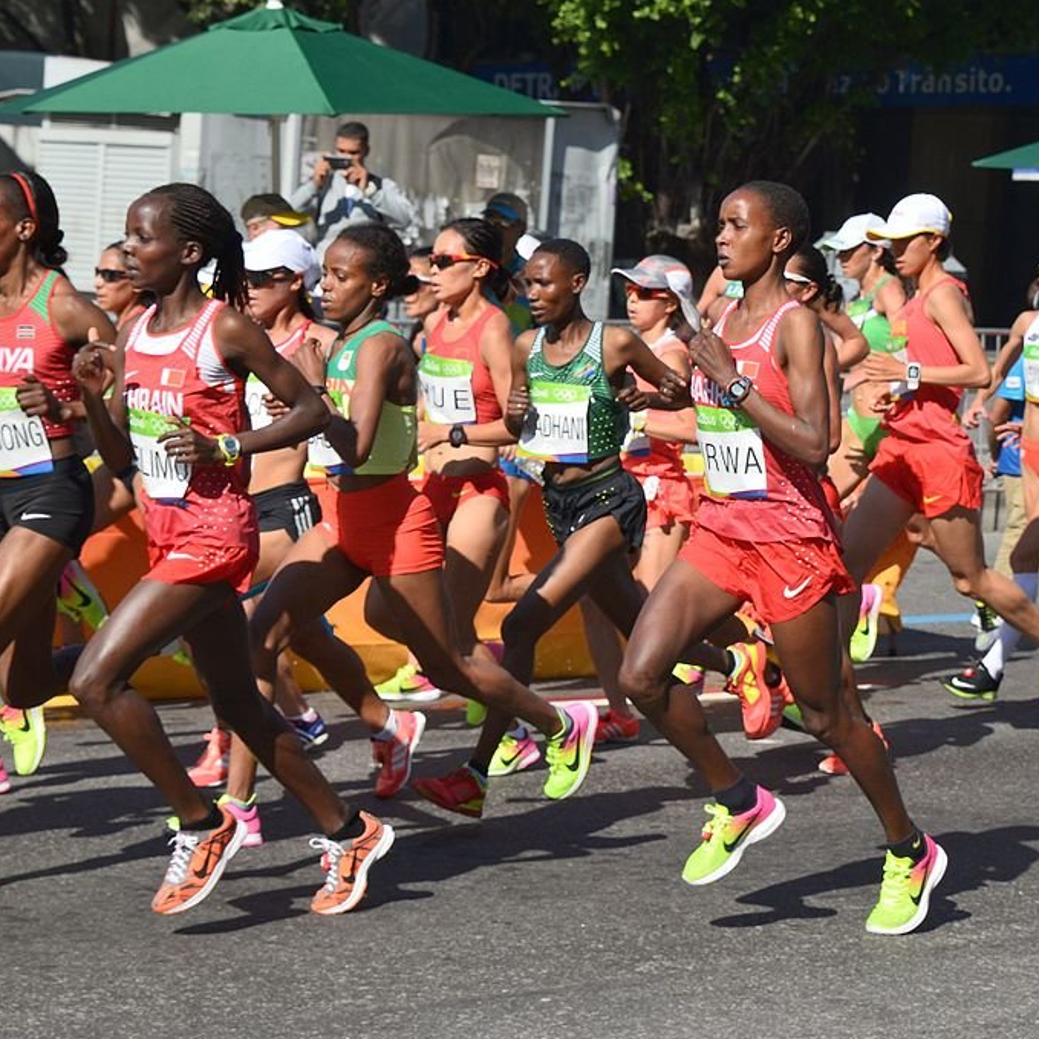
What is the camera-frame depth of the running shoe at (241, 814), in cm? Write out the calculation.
Opposite edges: (226, 793), (257, 846)
Actual span across the line of sight: about 17.4 cm
Span in pixels = sqrt((257 - 226)^2 + (846 - 793)^2) = 61 px
Focal length: about 2560 px
Distance = focal length * actual span / span in pixels = 2560 * 17.4 / 61 = 730.2 cm
